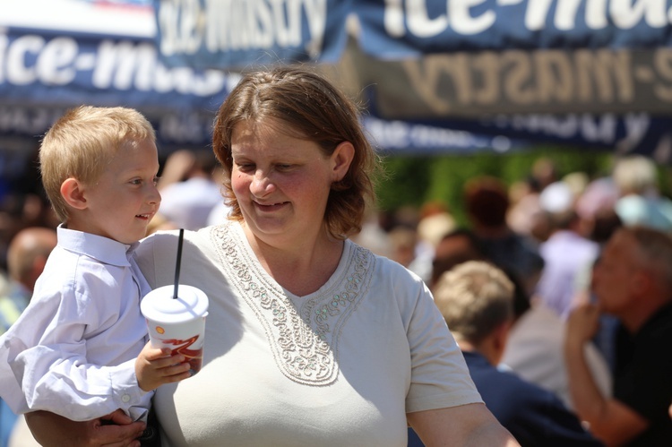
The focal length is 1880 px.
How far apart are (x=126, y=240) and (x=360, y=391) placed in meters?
0.67

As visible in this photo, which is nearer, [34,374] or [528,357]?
[34,374]

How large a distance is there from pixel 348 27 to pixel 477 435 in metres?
3.06

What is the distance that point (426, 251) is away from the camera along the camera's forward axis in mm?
19719

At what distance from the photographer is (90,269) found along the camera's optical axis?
13.6 feet

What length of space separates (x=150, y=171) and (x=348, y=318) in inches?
27.3

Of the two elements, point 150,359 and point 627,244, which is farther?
point 627,244

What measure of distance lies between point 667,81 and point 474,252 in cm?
311

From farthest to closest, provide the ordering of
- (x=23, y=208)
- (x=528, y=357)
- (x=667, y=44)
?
(x=23, y=208), (x=528, y=357), (x=667, y=44)

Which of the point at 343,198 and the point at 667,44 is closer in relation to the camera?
the point at 343,198

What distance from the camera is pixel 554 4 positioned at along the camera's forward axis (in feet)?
22.1

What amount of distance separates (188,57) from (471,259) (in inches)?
104

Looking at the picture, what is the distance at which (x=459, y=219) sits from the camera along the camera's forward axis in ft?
114

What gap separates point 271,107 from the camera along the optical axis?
4.49 meters

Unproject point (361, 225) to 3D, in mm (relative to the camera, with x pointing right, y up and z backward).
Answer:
(70, -5, -5125)

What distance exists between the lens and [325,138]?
15.4ft

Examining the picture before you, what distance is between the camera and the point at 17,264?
1098cm

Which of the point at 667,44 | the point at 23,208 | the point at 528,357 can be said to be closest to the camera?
the point at 667,44

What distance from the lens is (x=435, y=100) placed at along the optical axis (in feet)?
26.9

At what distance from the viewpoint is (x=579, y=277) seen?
49.6 ft

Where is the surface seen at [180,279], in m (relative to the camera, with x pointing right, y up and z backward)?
(-0.38, -0.14, -4.60)

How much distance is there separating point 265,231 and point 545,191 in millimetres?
20027

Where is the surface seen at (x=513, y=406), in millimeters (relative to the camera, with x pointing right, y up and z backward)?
(633, -651, -6691)
